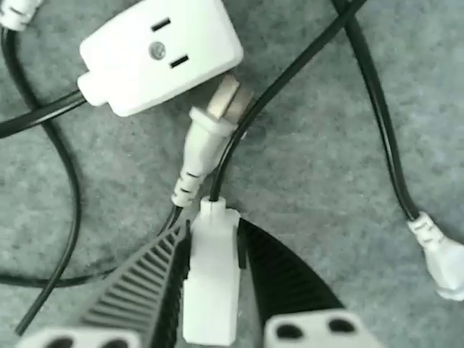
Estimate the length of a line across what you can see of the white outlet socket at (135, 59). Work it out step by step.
Real span ≈ 5.8 cm
Opposite edges: (80, 88), (227, 14)
Apparent span = √((227 - 80)² + (88 - 14)²) = 165 px
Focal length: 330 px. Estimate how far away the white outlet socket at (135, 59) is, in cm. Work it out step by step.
Distance = focal length × real span / apparent span = 330 × 5.8 / 165 = 11.6 cm
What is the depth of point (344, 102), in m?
0.136
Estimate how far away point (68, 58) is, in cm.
12.6
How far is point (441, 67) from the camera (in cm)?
13.4
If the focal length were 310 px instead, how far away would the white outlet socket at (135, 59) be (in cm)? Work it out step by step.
Distance = focal length × real span / apparent span = 310 × 5.8 / 165 = 10.9 cm
